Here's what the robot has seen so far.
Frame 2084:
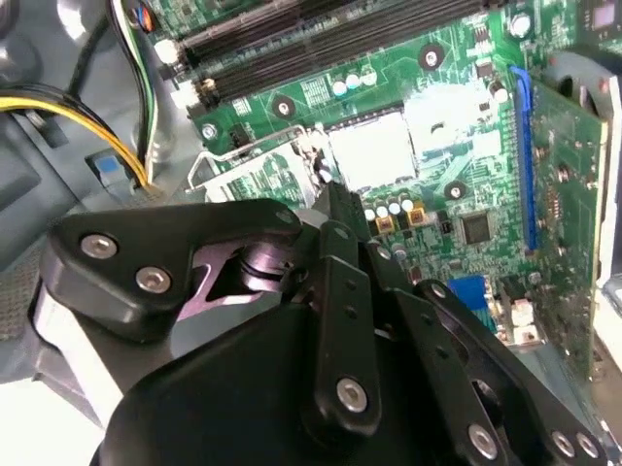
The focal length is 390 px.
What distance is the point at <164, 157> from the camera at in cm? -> 22.9 centimetres
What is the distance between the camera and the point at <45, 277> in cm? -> 6.9 centimetres
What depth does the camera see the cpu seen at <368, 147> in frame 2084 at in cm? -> 20.2 centimetres
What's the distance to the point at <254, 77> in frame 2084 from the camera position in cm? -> 18.7 centimetres
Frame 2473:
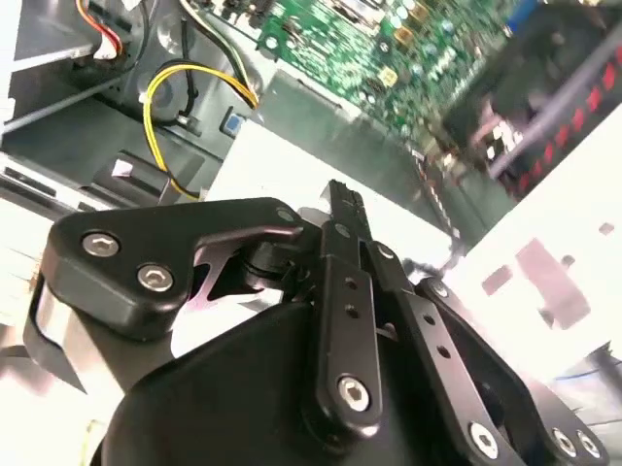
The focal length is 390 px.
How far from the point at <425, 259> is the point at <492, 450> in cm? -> 17.1 centimetres
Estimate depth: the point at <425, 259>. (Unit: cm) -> 22.9 centimetres
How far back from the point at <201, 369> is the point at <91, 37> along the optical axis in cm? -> 18.5 centimetres
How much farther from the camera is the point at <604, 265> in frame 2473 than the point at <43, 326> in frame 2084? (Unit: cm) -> 33.2 centimetres
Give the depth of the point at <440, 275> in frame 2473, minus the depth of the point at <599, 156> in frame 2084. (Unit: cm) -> 10.0 centimetres
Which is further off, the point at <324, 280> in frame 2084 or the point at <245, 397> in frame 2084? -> the point at <324, 280> in frame 2084
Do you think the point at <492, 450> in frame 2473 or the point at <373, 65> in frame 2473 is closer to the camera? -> the point at <492, 450> in frame 2473
